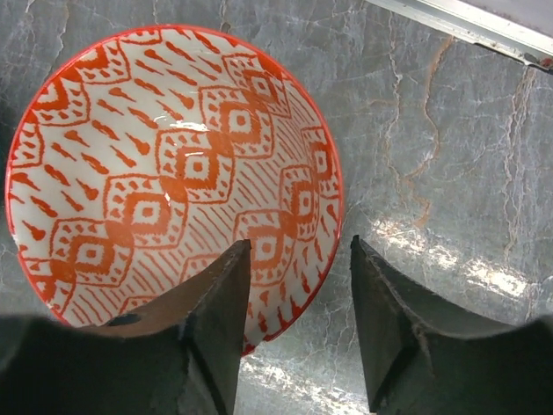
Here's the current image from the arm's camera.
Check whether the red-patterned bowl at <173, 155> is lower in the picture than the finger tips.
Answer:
no
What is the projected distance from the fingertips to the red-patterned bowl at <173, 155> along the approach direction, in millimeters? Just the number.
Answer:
37
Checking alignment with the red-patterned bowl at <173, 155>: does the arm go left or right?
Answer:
left
